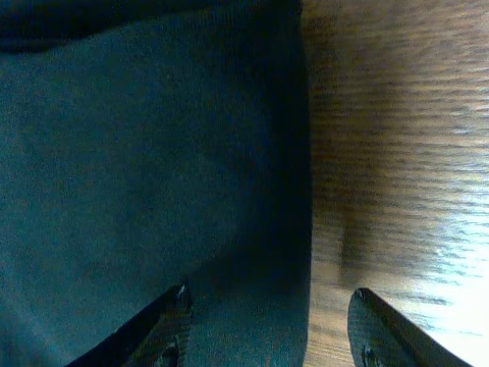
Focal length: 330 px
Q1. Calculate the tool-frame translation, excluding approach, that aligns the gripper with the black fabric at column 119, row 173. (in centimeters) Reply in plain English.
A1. It's 5.2 centimetres left and 2.6 centimetres up in the gripper's frame.

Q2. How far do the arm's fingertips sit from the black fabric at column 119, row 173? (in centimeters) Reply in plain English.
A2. 6.7 centimetres away.

